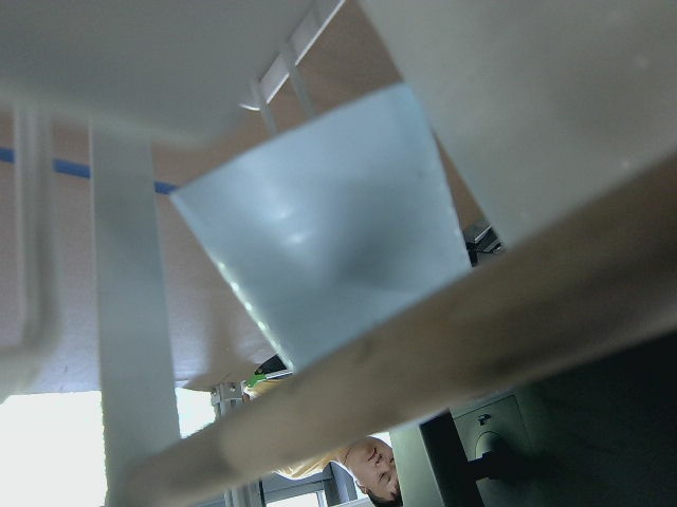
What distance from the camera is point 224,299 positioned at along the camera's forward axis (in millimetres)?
440

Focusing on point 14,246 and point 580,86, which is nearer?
point 580,86

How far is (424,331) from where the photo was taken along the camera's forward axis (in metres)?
0.064

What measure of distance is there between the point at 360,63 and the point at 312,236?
0.151 meters

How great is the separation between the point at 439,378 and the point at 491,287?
0.014 meters

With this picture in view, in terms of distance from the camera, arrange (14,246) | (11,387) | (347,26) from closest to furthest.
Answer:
(11,387), (347,26), (14,246)

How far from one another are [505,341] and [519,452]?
1.689ft

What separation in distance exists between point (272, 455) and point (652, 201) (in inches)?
2.60

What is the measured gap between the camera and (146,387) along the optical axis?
0.131 meters

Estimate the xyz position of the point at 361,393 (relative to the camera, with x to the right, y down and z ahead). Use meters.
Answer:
(0.003, 0.019, 0.065)

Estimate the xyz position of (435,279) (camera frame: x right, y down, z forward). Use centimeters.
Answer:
(2.5, 0.7, 12.9)

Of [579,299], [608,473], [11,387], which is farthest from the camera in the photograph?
[608,473]

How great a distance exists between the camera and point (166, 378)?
0.136 m

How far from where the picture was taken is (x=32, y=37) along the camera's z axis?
0.361 feet

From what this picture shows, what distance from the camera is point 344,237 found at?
11.8 cm

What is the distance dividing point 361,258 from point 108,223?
83 mm

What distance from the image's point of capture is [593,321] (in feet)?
0.211

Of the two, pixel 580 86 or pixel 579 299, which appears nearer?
pixel 579 299

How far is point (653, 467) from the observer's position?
1.279ft

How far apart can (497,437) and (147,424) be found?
498mm

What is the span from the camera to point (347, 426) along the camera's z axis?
0.067 meters

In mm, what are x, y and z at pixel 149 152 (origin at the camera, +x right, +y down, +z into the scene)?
(-68, -35, 174)

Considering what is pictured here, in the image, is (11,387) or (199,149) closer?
(11,387)
